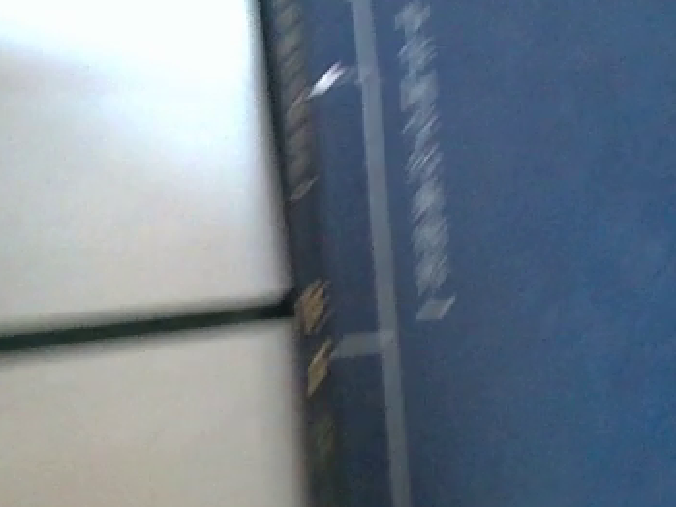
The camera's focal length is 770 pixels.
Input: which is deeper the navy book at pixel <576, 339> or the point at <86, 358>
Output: navy book at pixel <576, 339>
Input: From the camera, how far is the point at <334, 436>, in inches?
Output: 4.0
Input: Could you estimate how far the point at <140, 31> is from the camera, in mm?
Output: 101
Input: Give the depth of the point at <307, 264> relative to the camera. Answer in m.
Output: 0.105
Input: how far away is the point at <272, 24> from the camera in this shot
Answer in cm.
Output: 11.1
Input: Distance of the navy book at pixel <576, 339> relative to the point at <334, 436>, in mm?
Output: 43
